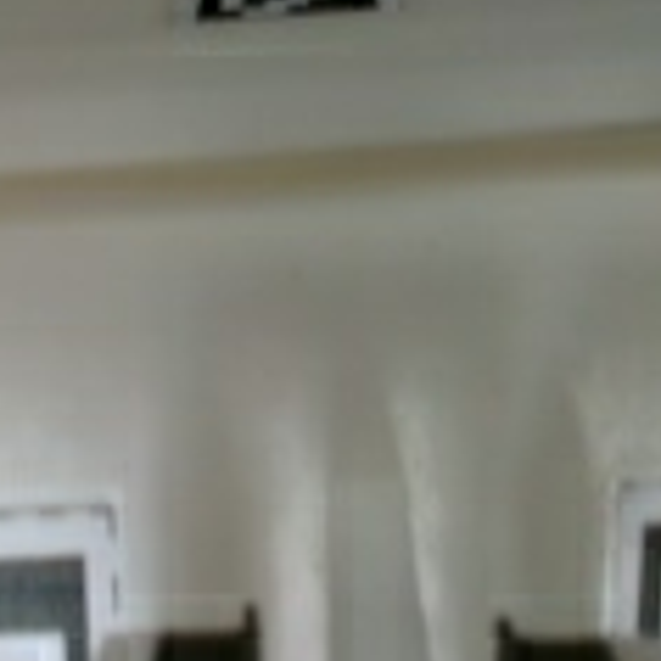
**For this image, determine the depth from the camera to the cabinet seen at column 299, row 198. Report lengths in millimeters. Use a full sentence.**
From the lens, the cabinet seen at column 299, row 198 is about 71 millimetres away.

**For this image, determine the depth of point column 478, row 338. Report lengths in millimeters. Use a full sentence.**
From the lens, point column 478, row 338 is about 80 millimetres away.

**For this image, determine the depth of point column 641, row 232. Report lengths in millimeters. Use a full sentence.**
From the lens, point column 641, row 232 is about 80 millimetres away.

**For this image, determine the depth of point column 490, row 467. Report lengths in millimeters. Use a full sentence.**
From the lens, point column 490, row 467 is about 81 millimetres away.

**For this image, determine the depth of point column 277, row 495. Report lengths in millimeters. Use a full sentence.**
From the lens, point column 277, row 495 is about 77 millimetres away.

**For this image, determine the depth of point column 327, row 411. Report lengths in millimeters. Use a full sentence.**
From the lens, point column 327, row 411 is about 75 millimetres away.

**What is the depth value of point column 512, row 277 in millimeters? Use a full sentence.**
The distance from the camera to point column 512, row 277 is 81 millimetres.

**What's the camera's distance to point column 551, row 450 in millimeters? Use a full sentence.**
Along the camera's viewing axis, point column 551, row 450 is 85 millimetres out.

